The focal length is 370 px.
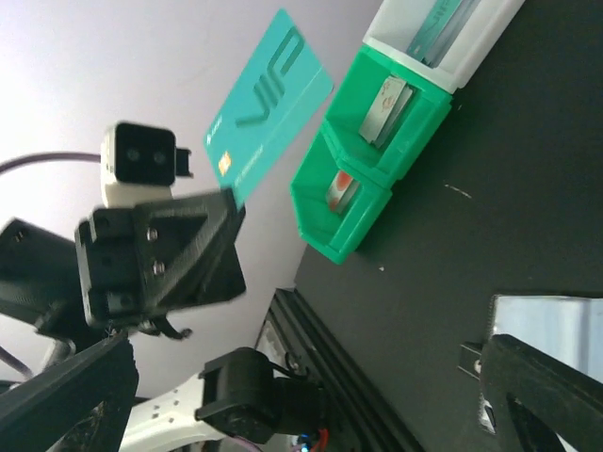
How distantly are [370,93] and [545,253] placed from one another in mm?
352

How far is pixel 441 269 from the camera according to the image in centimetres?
35.4

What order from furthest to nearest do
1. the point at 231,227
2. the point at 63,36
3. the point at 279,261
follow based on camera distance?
the point at 279,261 > the point at 63,36 > the point at 231,227

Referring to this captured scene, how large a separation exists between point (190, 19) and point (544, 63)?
52.9 centimetres

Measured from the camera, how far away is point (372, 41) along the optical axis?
469 mm

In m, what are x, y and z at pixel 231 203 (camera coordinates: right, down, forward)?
(-0.033, -0.012, 0.183)

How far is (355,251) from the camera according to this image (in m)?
0.512

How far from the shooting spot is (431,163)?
1.364 ft

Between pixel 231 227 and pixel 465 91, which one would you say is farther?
pixel 465 91

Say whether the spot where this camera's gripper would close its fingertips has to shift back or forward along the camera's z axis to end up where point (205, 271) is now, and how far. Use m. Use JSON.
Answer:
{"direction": "forward", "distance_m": 0.109}

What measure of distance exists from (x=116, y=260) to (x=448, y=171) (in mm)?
324

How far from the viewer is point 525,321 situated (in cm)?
25.9

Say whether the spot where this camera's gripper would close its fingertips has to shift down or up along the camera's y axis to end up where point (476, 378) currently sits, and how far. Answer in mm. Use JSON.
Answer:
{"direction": "down", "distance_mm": 85}

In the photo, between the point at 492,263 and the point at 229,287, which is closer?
the point at 229,287

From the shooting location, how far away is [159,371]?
72.8 cm

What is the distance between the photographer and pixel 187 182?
0.659 metres

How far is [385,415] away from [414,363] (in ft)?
0.211

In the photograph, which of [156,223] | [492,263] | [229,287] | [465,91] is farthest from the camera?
[465,91]

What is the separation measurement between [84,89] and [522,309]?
0.659 metres

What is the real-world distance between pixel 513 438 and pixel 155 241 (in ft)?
0.637

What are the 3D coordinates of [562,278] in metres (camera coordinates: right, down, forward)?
(0.180, 0.035, 0.248)

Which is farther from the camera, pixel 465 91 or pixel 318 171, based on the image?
pixel 318 171

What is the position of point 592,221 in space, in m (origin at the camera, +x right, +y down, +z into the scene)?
(0.195, -0.004, 0.241)

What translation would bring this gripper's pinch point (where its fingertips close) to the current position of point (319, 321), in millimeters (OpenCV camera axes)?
(31, 109, 460)

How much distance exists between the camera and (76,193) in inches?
24.14

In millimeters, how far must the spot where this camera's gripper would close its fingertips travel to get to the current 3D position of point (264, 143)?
104

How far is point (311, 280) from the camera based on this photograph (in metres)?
0.620
